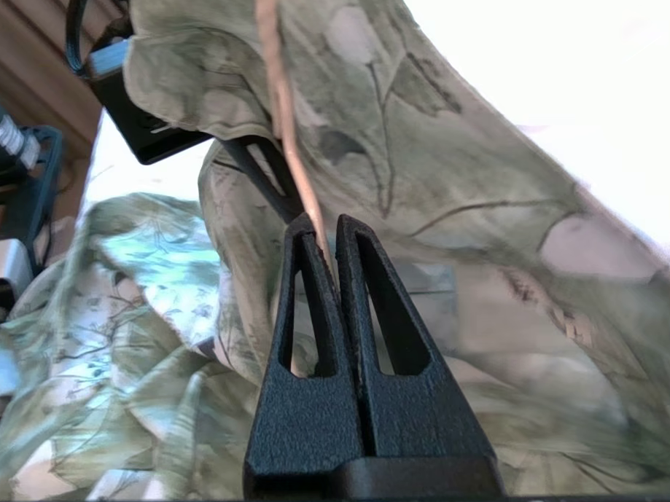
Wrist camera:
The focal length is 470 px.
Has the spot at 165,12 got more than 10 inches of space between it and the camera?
No
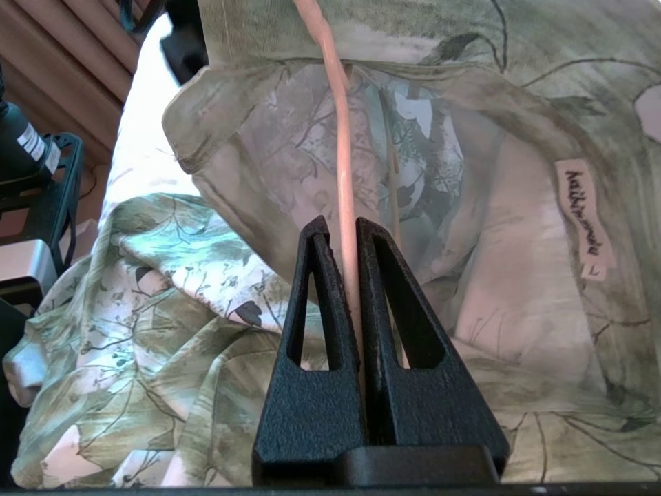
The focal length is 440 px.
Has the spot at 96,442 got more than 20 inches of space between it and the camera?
No
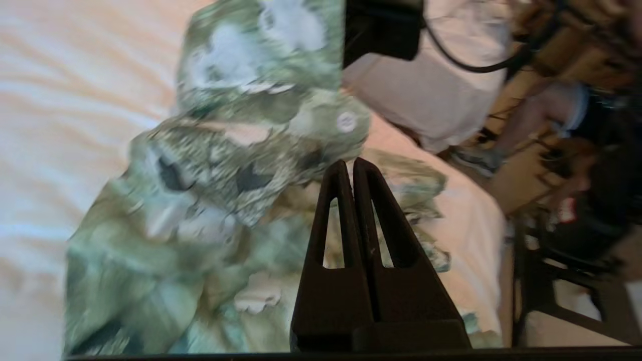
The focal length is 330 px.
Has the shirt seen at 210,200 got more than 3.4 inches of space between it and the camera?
Yes
